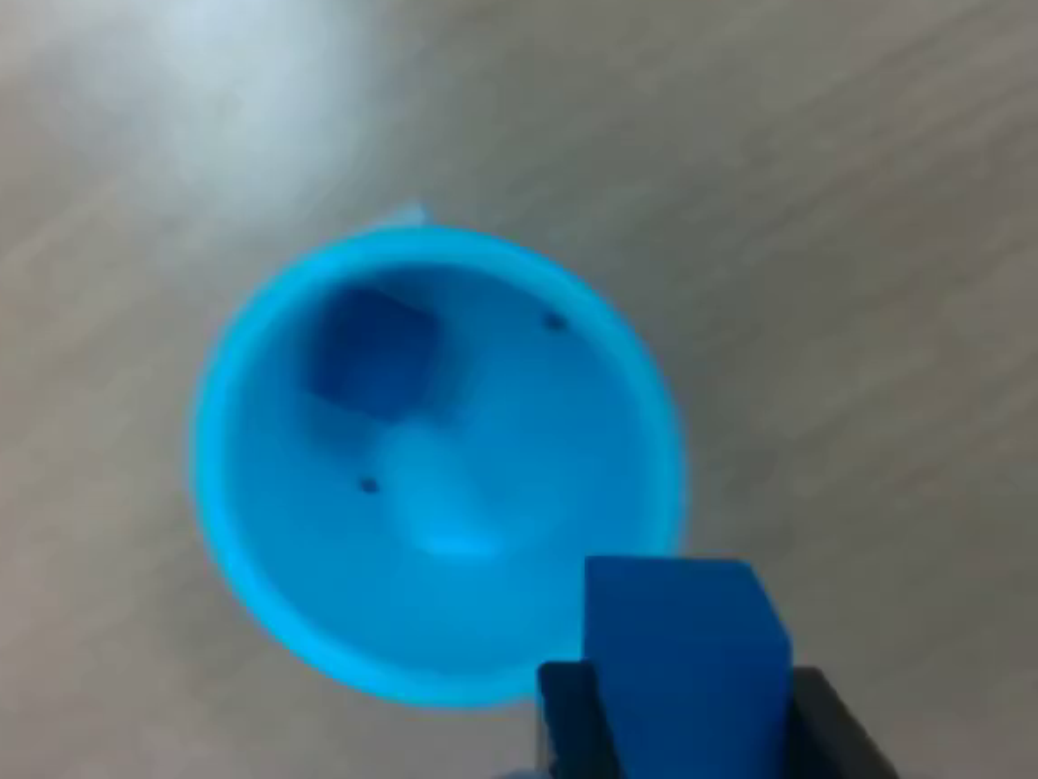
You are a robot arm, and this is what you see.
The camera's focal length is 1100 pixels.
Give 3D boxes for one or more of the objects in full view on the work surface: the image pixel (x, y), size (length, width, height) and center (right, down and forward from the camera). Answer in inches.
1. blue bowl: [434, 549]; [3.8, 3.7, 3.0]; [-0.7, 0.3, 10.2] in

